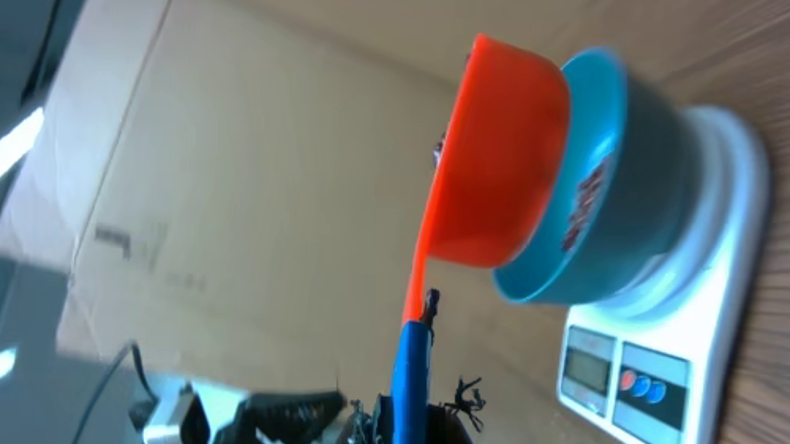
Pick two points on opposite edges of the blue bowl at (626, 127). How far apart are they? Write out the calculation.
Actual span ≈ 12.9 cm
Opposite edges: (569, 303), (642, 85)
Span in the image = √((642 - 569)² + (303 - 85)²) = 230 px
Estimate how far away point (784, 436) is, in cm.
24.0
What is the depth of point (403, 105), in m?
1.066
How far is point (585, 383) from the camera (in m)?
0.377
